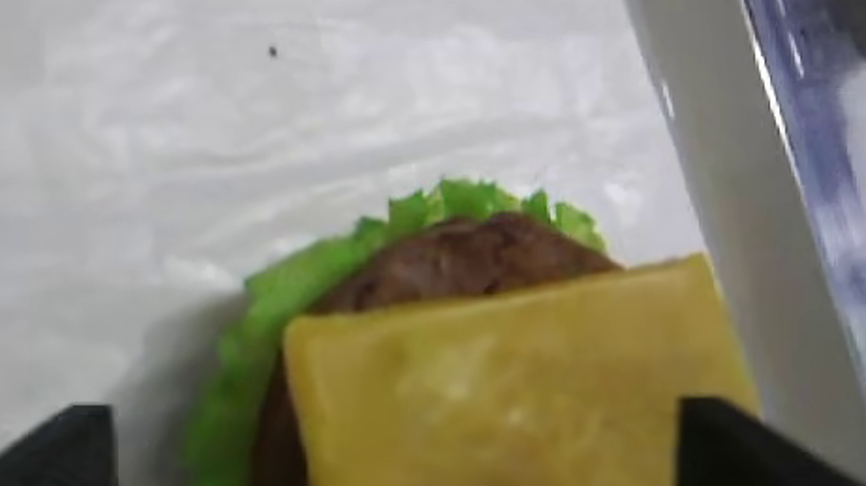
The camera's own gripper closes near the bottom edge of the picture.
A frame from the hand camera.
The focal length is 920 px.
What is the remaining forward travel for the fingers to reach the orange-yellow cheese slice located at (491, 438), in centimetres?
Still 2.8 cm.
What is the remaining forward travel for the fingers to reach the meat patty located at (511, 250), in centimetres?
Still 5.2 cm.
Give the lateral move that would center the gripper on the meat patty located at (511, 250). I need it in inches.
Looks like 0.8 in right.
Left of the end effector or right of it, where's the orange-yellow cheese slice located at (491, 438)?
Hmm, right.
